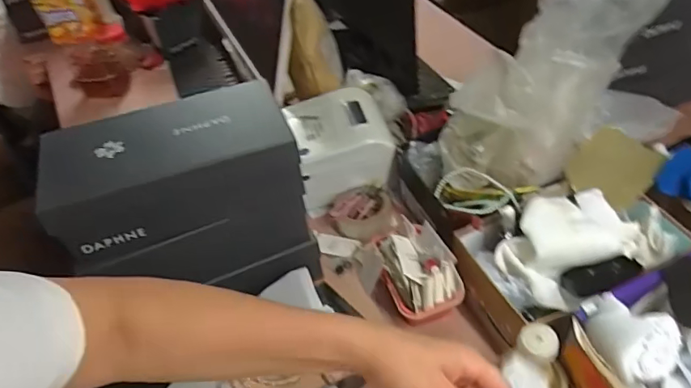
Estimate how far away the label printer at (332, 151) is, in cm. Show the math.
Edges: (286, 106), (323, 212)
Physical size ≈ 20.9 cm
Size in the image = √((323 - 286)² + (212 - 106)²) = 112 px
Focal length ≈ 510 px
Distance = focal length · physical size / size in the image = 510 · 20.9 / 112 = 95.2 cm
